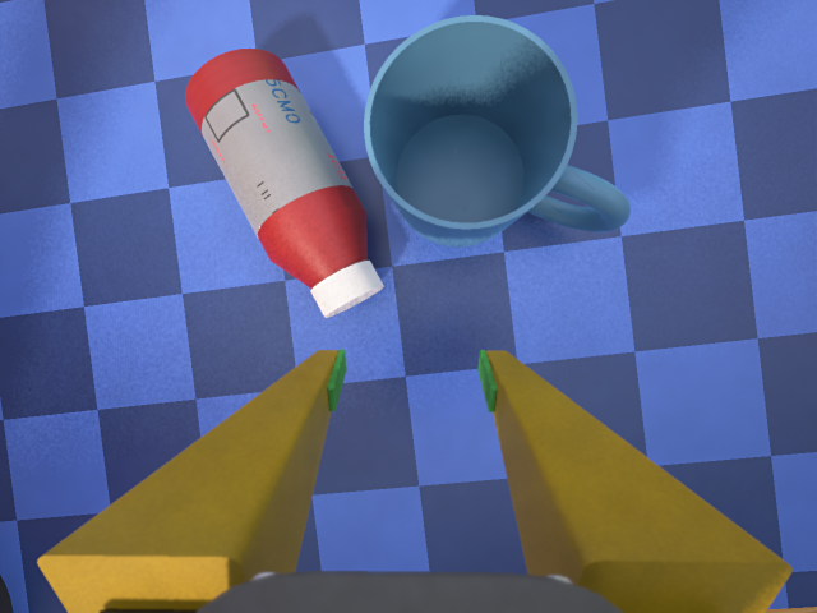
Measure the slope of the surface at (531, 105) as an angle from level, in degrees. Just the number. 88
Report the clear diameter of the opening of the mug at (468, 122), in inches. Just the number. 2.6
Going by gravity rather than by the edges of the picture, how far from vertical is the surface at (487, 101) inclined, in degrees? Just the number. 2
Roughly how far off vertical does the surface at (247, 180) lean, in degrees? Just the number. 62
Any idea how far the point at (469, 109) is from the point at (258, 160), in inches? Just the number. 4.0
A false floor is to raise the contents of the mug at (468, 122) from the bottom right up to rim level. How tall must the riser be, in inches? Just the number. 2.4
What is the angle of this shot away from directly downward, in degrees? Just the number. 5
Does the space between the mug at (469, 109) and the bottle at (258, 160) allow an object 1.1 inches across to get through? No.
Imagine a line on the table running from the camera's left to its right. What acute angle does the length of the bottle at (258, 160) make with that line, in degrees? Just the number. 61
